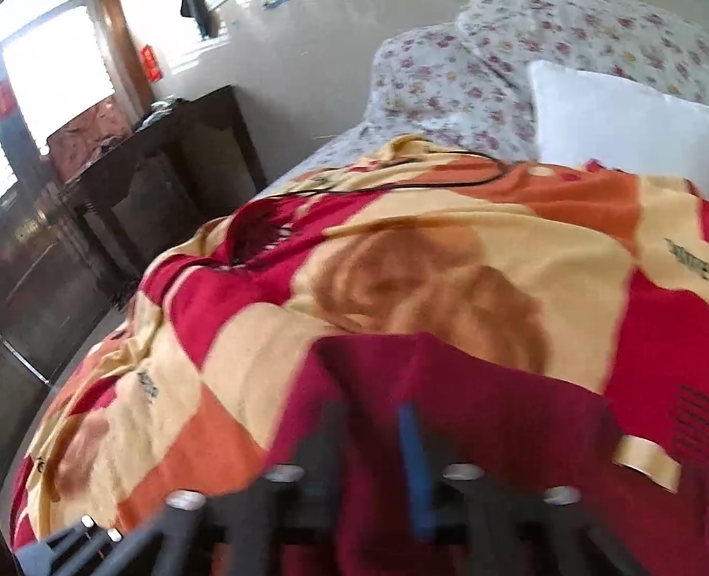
**Of the spot at (528, 149) and the spot at (521, 337), is the latter farther from the camera?**
no

**For this image, determine the depth of the spot at (515, 214).**
23.1 cm

**Identify the one closer to the camera: the spot at (527, 441) or the spot at (218, 480).**
the spot at (527, 441)

**distance camera the spot at (464, 519)**
5.7 cm

**please estimate depth for the spot at (145, 100)**
155.2 cm

**I'm wondering how far the spot at (218, 480) is from the spot at (464, 519).**
18.3 cm

